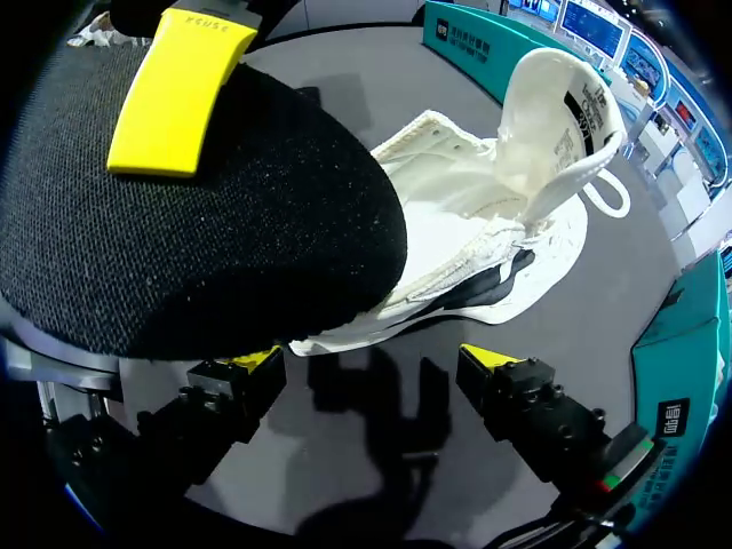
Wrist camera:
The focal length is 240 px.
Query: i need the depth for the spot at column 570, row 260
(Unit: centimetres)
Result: 14.5
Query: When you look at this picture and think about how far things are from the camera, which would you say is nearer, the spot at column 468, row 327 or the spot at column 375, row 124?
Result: spot at column 468, row 327
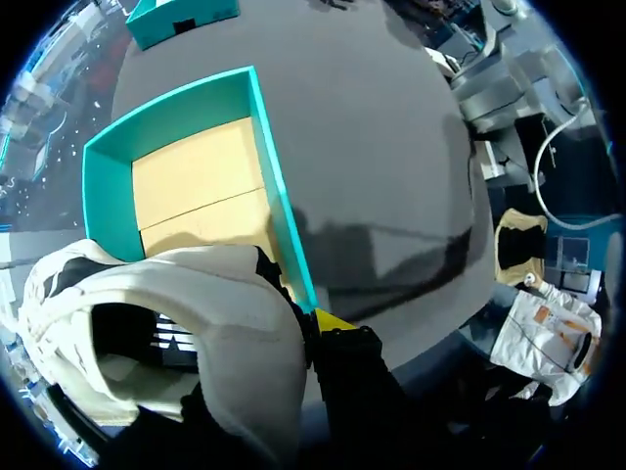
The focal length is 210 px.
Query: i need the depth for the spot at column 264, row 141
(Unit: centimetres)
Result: 21.9
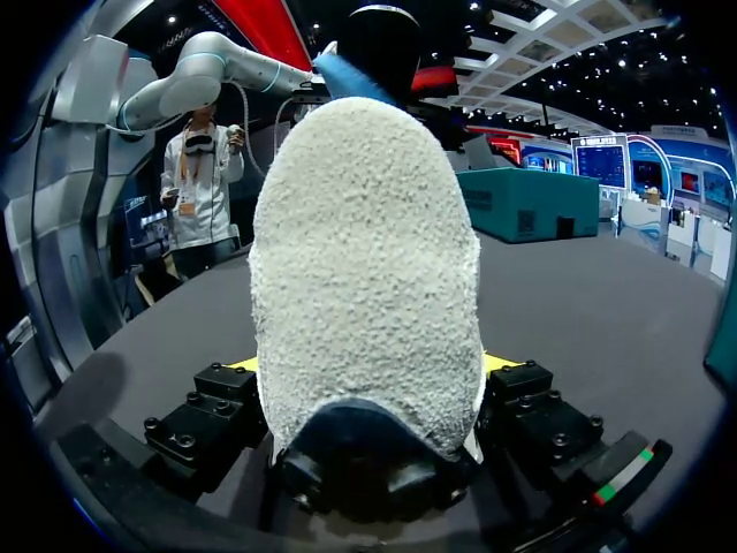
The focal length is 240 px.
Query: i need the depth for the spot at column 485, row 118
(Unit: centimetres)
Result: 509.9
